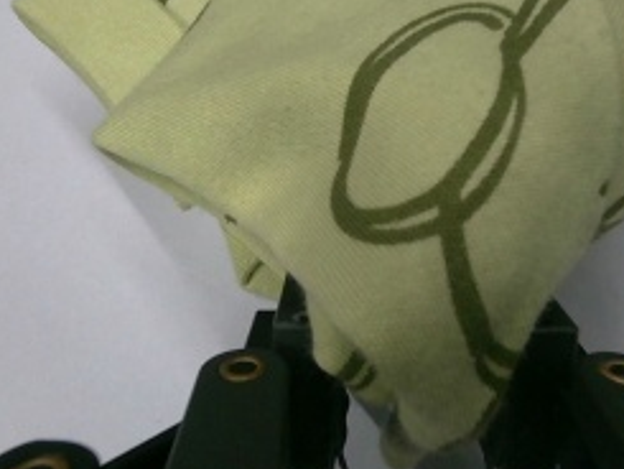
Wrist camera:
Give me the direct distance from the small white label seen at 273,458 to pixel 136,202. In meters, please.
No small white label in this image.
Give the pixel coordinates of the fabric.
418,189
